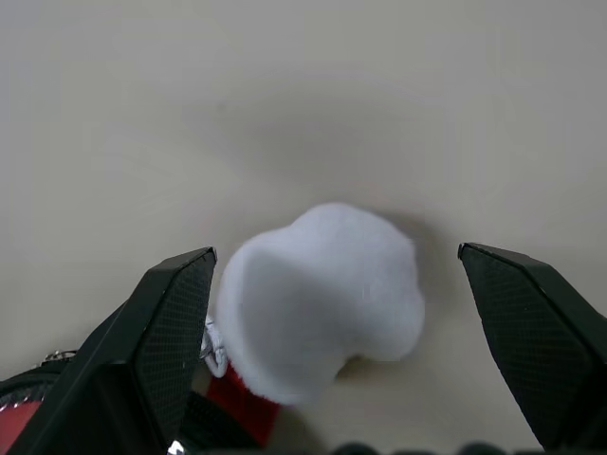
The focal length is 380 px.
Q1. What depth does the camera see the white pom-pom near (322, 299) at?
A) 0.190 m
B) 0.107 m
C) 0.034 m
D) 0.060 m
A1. B

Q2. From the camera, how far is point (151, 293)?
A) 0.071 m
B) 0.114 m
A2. A

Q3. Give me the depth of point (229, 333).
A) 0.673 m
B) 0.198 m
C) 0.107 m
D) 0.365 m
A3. C

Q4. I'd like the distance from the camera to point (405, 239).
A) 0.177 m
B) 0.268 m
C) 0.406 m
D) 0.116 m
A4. D

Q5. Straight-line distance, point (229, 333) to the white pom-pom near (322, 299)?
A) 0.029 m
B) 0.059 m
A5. A

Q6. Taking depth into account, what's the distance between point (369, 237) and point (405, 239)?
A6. 0.013 m.

